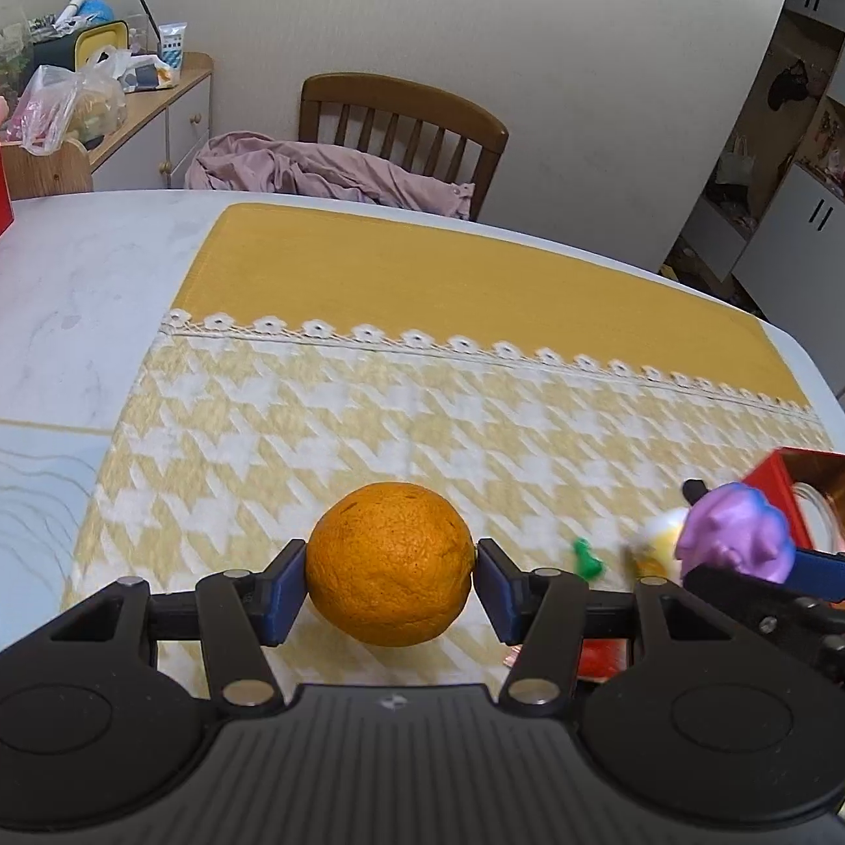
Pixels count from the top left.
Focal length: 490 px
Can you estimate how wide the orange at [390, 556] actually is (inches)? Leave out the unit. 1.8
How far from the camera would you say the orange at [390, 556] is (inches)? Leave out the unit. 5.0
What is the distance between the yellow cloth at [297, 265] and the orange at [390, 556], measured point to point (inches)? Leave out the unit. 12.2
